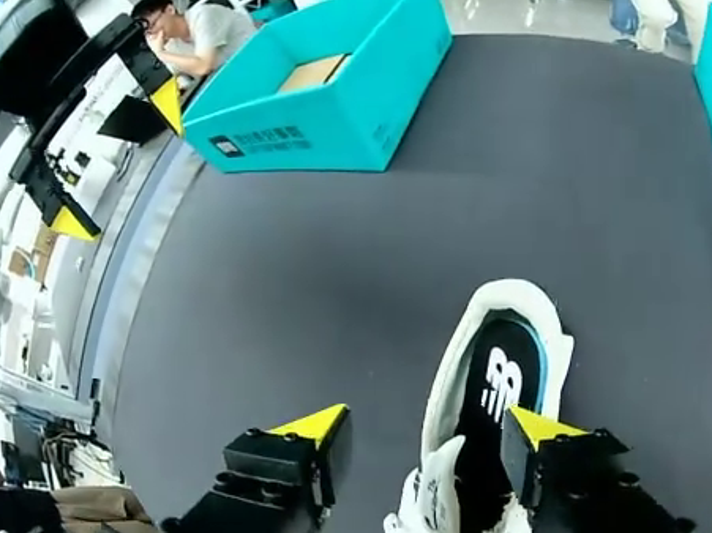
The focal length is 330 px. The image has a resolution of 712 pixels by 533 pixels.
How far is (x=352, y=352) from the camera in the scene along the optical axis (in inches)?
12.44

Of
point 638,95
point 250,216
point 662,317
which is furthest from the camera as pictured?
point 250,216

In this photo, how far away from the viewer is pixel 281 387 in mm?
341

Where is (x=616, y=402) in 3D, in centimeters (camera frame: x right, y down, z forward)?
(20.1, 10.9, 18.6)

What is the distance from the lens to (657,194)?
22.1cm

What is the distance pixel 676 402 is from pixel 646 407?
0.101 feet

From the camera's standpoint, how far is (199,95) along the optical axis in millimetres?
495

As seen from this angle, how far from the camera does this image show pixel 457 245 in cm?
30.7

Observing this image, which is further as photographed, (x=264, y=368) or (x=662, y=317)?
(x=264, y=368)

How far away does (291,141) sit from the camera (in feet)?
1.293

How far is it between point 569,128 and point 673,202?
0.145 m

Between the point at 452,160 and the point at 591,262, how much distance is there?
189mm

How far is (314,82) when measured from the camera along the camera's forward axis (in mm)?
562

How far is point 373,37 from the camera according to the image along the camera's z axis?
29.4 cm

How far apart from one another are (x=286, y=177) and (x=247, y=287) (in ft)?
0.557

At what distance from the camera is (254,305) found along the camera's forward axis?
40.5cm

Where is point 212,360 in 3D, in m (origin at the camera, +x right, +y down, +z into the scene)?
(-0.202, 0.122, 0.413)

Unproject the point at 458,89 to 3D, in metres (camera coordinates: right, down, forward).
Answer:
(0.127, -0.247, 0.393)

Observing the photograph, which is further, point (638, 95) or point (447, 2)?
point (447, 2)

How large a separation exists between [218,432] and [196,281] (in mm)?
238

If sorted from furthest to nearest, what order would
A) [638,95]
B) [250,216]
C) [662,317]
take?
1. [250,216]
2. [638,95]
3. [662,317]

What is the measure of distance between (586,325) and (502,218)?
0.130 meters
